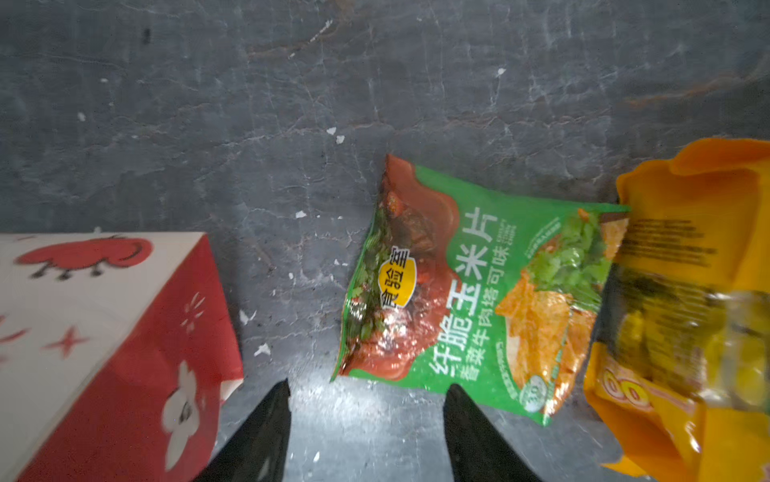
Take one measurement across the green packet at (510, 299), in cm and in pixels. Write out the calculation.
Actual span ≈ 13.8 cm
Edges: (356, 266), (595, 318)
Span in the image = sqrt((595 - 356)^2 + (318 - 266)^2) = 245 px
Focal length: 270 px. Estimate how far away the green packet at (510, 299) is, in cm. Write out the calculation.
Depth = focal length * actual span / span in the image = 270 * 13.8 / 245 = 15.2 cm
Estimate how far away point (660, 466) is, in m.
0.14
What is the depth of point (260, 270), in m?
0.18
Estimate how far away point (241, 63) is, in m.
0.17
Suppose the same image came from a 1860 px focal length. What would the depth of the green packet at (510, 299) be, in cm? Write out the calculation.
Depth = focal length * actual span / span in the image = 1860 * 13.8 / 245 = 104.8 cm
